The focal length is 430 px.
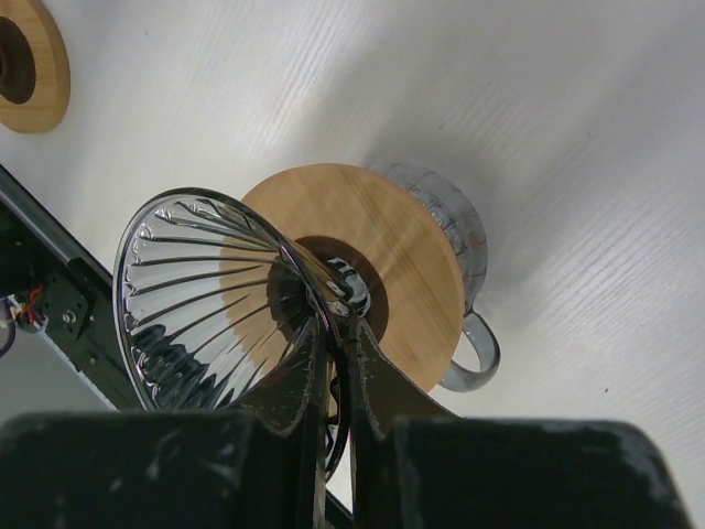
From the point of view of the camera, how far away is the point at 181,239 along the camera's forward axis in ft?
0.536

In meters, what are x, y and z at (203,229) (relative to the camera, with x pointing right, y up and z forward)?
(-0.055, 0.014, 0.159)

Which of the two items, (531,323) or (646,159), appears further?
(531,323)

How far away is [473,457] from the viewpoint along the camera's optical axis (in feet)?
0.104

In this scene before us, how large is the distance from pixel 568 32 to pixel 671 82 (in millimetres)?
53

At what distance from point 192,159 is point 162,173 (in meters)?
0.036

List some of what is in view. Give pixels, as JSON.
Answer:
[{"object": "glass dripper", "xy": [198, 287]}]

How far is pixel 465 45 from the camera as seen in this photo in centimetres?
23.3

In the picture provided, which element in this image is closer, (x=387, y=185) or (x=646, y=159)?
(x=387, y=185)

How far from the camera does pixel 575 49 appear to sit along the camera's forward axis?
21.3 cm

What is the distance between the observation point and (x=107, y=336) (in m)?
0.444

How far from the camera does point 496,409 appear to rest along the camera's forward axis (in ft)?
0.952

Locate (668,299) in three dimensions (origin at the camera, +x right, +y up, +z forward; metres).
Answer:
(0.169, -0.017, 0.229)

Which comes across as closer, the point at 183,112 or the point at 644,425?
the point at 644,425

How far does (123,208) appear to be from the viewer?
1.254ft

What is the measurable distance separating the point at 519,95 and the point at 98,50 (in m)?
0.322

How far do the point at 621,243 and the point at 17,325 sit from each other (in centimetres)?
62.2

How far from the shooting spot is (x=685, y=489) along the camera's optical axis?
25.5cm
